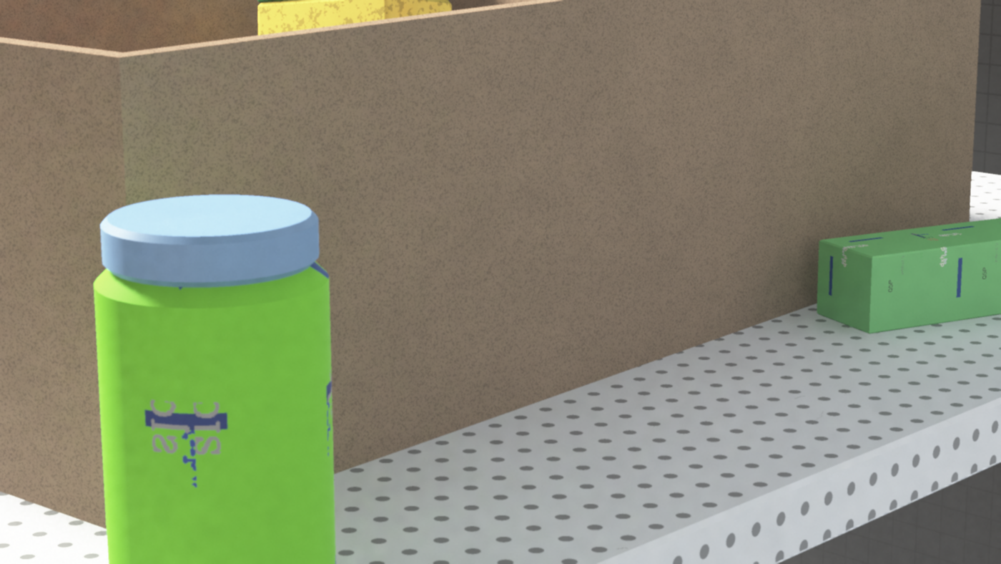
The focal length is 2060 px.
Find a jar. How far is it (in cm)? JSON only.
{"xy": [215, 383], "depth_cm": 59.4}
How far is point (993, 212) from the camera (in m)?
1.265
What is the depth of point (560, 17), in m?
0.854
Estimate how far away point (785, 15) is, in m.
0.983
